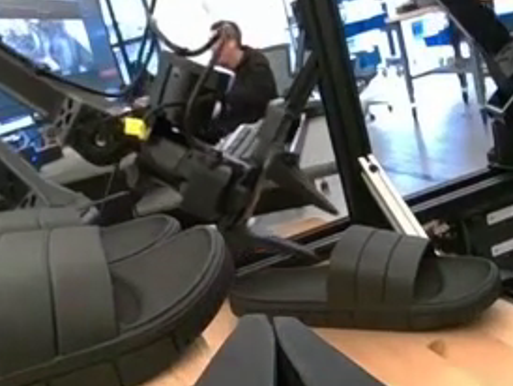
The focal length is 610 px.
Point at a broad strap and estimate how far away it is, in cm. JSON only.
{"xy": [379, 255], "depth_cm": 53.6}
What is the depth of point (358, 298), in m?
0.531
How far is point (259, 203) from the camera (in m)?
0.928
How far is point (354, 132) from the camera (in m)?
0.705
